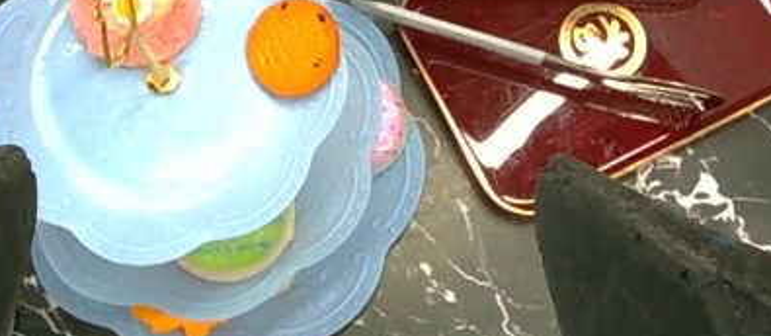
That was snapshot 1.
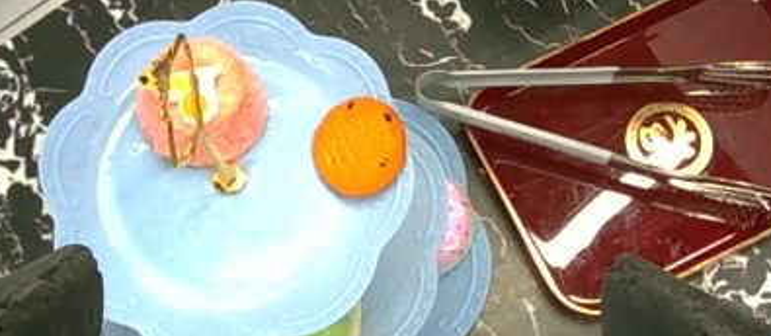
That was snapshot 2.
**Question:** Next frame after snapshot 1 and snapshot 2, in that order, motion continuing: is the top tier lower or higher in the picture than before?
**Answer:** lower

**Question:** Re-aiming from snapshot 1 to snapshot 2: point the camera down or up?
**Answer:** up

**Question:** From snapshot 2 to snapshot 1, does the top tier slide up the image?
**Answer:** yes

